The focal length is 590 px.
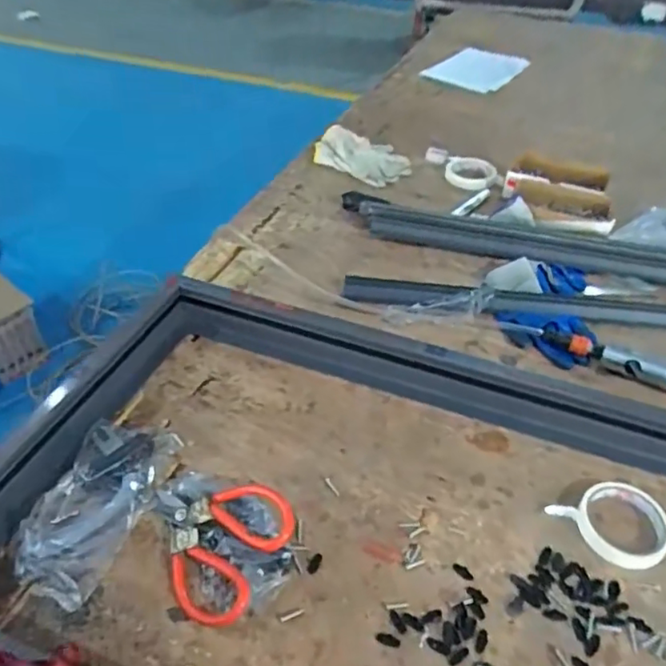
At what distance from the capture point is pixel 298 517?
0.634m

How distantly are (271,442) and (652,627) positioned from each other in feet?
1.436

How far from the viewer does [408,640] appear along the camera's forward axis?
55.0 centimetres

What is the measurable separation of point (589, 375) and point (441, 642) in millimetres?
419

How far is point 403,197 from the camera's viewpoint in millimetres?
1170

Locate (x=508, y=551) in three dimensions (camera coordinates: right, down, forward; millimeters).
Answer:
(183, 228, 612)

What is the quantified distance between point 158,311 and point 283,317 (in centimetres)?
18.0

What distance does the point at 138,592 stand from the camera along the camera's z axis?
583 mm

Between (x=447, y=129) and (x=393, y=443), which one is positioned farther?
(x=447, y=129)

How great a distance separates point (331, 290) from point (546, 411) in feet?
1.156

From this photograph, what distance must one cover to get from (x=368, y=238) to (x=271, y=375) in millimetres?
367

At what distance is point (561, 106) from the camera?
1556mm

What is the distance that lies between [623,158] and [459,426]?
0.779 m

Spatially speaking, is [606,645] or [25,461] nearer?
[606,645]

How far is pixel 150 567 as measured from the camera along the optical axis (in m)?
0.604

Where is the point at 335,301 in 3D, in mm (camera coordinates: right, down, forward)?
(3, -48, 898)

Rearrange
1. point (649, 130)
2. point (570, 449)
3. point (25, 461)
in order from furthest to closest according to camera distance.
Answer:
point (649, 130) > point (570, 449) > point (25, 461)

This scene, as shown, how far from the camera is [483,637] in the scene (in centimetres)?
55.2

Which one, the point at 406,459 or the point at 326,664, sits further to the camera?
the point at 406,459

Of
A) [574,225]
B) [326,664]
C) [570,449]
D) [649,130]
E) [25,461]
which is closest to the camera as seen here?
[326,664]

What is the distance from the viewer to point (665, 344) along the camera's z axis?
33.76 inches

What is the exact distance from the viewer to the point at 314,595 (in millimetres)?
579

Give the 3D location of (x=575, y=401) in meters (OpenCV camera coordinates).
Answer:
(0.290, 0.082, 0.699)
